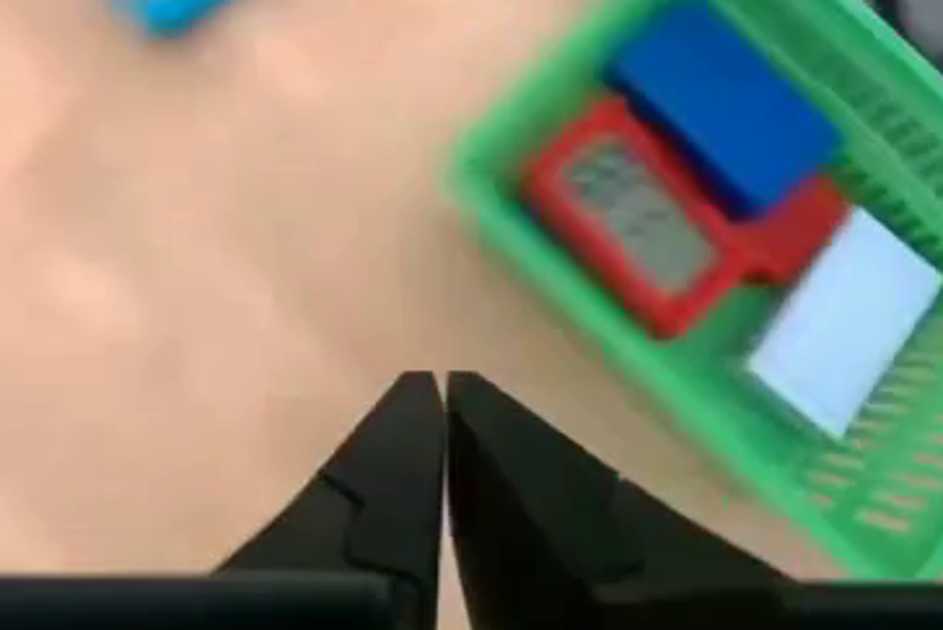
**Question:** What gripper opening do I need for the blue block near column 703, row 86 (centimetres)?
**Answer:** Roughly 3.6 centimetres.

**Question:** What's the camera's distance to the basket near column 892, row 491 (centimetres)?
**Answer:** Around 21.7 centimetres.

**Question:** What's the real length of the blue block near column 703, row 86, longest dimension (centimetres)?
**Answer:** Roughly 6.1 centimetres.

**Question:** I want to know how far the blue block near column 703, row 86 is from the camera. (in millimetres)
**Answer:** Maybe 233 millimetres.

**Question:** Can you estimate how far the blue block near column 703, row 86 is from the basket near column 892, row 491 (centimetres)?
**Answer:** I'd say 11.8 centimetres.

